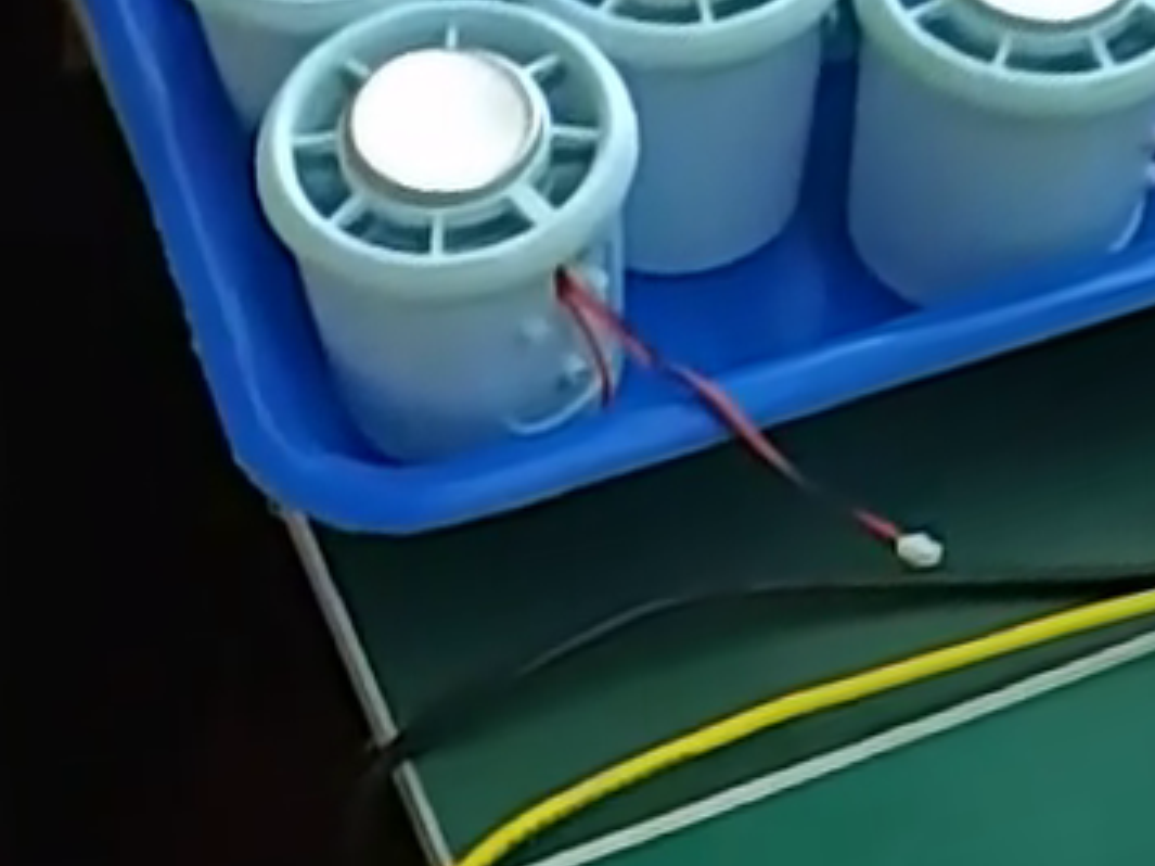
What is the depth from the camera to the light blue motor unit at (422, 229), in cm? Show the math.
Edge pixels: (445, 0), (445, 457)
True size across the view ≈ 7.2 cm
Size in the image = 457 − 0 = 457 px
Focal length ≈ 2120 px
Distance from the camera = focal length × true size ÷ size in the image = 2120 × 7.2 ÷ 457 = 33.4 cm
